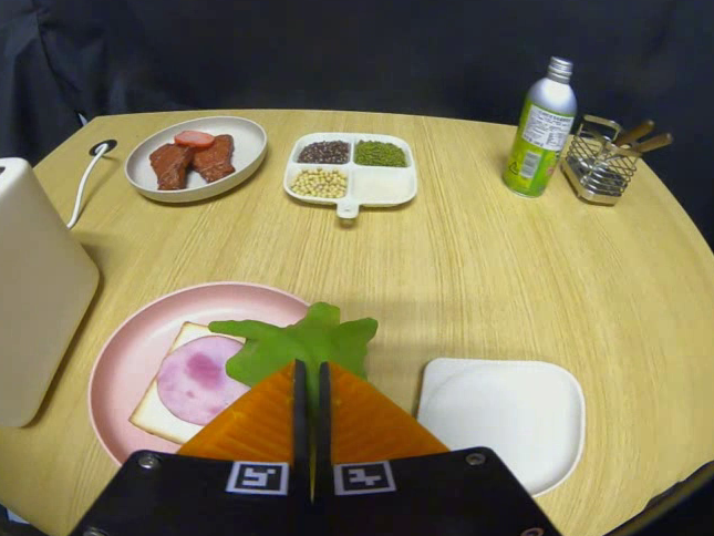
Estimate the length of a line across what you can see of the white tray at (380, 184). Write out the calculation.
Physical size: about 15.6 cm
Edge pixels: (285, 173), (416, 177)
Size in the image = sqrt((416 - 285)^2 + (177 - 173)^2) = 131 px
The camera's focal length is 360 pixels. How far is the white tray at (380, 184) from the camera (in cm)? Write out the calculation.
Depth = focal length * physical size / size in the image = 360 * 15.6 / 131 = 42.9 cm
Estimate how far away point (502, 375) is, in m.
0.214
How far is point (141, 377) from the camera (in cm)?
21.9
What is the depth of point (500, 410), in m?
0.192
